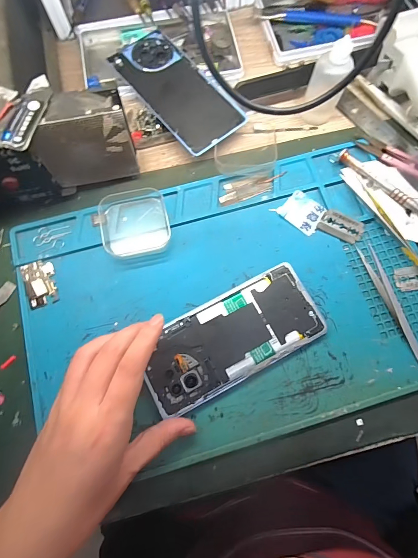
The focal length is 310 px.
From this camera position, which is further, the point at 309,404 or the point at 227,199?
the point at 227,199

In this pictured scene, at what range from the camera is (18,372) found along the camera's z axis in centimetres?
27.4

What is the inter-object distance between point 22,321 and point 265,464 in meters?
0.249

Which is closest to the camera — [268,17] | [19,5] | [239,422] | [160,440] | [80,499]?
[80,499]

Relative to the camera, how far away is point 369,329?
28.2 cm

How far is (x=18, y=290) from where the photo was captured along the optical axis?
28.8cm

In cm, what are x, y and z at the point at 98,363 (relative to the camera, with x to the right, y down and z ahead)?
(-8.1, 6.1, 22.5)

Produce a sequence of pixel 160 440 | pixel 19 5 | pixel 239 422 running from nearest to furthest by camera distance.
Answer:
pixel 160 440, pixel 239 422, pixel 19 5

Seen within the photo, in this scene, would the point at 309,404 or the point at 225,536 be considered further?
the point at 225,536

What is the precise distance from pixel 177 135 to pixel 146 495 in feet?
1.071

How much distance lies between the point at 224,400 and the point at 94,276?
16.5 centimetres

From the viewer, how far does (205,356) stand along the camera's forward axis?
26.8 cm

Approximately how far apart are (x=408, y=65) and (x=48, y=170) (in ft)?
1.160

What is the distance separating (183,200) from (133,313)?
4.80 inches

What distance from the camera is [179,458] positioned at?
25.2 centimetres

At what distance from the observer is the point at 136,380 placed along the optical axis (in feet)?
0.708

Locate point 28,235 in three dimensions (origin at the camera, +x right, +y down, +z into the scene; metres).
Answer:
(-0.177, -0.043, 0.301)

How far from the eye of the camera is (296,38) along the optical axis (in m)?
0.373

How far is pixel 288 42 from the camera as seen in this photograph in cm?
37.3

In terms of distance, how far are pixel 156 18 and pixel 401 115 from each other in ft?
0.965

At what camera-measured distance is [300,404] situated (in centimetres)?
26.5

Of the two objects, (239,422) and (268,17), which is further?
(268,17)

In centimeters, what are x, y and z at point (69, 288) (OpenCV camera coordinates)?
(-13.2, 0.9, 28.9)
